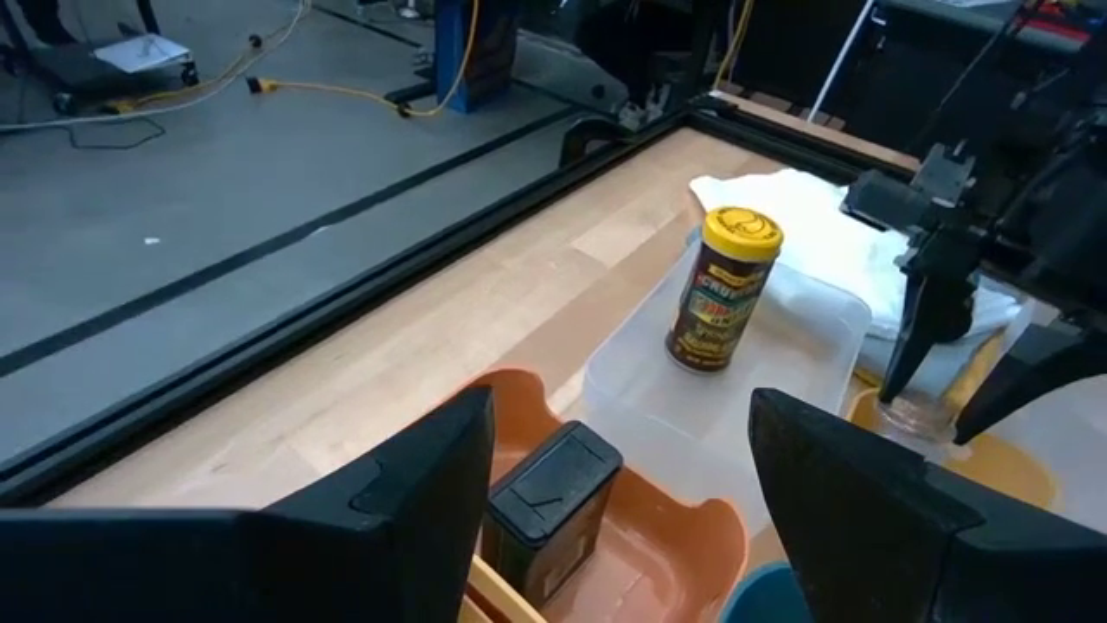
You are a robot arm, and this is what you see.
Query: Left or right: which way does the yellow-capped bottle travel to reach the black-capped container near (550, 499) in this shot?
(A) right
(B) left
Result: B
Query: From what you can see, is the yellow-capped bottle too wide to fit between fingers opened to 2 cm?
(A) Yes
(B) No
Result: A
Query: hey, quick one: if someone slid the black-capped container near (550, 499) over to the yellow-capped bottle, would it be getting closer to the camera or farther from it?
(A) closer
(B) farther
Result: B
